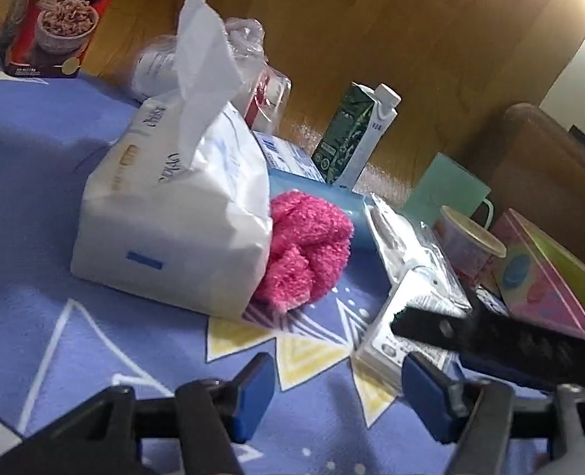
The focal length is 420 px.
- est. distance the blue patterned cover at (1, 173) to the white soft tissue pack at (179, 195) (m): 0.135
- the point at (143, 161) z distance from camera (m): 0.180
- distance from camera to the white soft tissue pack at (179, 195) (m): 0.161
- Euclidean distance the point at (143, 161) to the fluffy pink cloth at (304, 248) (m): 0.094
